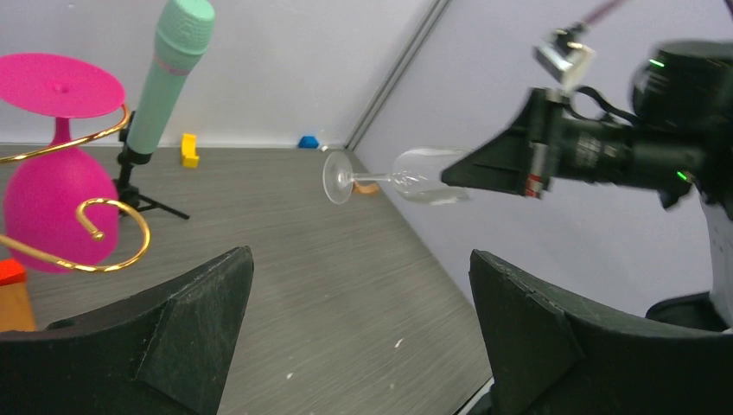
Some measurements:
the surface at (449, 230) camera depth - 96.3cm
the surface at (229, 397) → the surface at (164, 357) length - 48.3cm
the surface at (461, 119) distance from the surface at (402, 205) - 27.9cm
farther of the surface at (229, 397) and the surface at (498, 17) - the surface at (498, 17)
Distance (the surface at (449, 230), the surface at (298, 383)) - 55.5cm
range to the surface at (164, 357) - 8.4cm
